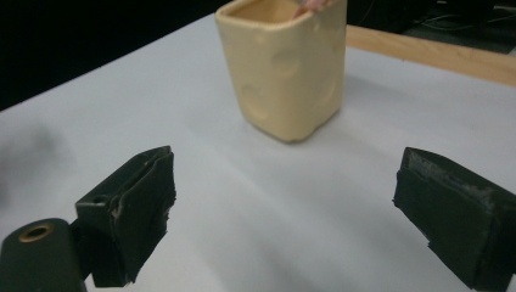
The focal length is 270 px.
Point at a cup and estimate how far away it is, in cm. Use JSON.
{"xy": [284, 65], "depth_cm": 18.1}
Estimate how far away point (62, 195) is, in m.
0.25
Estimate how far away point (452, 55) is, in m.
0.33
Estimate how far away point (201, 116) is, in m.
0.30
